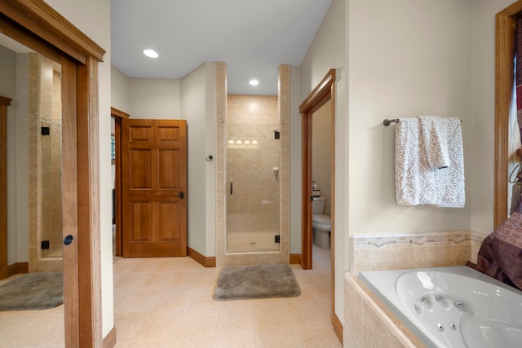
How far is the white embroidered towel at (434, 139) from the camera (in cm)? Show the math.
Opposite edges: (430, 115), (437, 169)
Physical size ≈ 33.3 cm
Size in the image = √((437 - 430)² + (169 - 115)²) = 54 px
Focal length ≈ 210 px
Depth = focal length × physical size / size in the image = 210 × 33.3 / 54 = 129.5 cm
